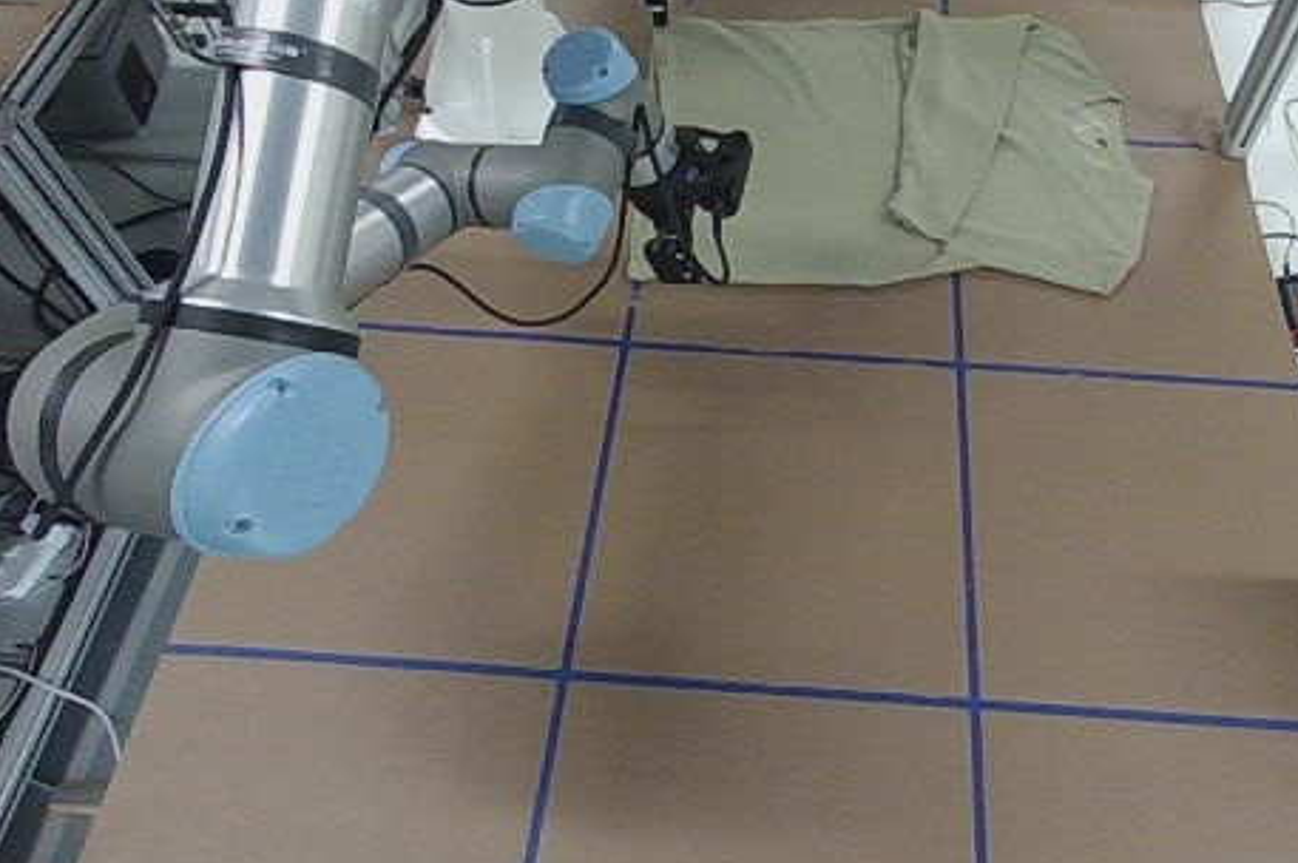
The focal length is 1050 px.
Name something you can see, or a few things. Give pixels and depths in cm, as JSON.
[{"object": "black box under frame", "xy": [100, 95], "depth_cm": 238.6}]
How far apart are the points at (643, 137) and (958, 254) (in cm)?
51.4
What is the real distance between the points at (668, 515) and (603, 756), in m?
0.255
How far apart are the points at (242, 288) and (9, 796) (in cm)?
160.8
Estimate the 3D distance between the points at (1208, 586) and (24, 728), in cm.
181.0
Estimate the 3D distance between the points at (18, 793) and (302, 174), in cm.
165.6
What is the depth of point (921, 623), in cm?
105.6
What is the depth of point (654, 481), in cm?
115.1
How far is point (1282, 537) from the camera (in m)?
1.110
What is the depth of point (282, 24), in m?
0.576
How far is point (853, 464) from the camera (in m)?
1.159
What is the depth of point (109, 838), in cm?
93.6
